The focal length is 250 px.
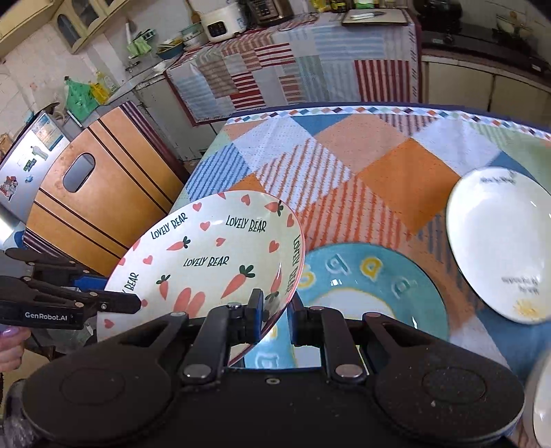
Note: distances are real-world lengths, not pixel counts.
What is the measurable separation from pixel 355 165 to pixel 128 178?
50.9 cm

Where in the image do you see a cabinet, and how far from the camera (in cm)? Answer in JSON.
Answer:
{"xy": [96, 200], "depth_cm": 49.0}

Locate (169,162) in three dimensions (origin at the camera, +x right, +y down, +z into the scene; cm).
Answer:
(-26.4, -19.9, 60.7)

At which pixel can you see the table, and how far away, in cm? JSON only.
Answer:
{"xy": [406, 172], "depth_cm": 32.2}

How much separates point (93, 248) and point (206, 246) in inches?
17.18

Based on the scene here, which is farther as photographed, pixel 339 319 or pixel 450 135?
pixel 450 135

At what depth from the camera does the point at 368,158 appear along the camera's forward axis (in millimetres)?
358

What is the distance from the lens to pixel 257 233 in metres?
0.207

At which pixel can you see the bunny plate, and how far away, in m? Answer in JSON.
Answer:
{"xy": [206, 255], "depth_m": 0.220}

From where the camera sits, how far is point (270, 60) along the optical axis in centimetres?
102.9

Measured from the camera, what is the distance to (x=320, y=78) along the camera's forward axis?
41.01 inches

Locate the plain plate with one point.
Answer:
[499, 241]

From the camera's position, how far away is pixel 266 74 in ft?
3.656

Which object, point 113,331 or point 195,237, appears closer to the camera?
point 113,331

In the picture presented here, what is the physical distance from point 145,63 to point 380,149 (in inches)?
86.65

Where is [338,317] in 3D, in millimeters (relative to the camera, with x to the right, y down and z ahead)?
(24, 28, 89)

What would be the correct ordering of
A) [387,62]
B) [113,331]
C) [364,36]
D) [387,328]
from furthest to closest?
[387,62], [364,36], [113,331], [387,328]

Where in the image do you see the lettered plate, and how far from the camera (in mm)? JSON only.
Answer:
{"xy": [375, 279], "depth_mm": 254}

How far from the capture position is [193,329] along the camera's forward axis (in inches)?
3.49

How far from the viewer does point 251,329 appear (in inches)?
3.93

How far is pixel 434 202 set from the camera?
28.5 cm

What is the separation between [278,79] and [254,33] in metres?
0.297
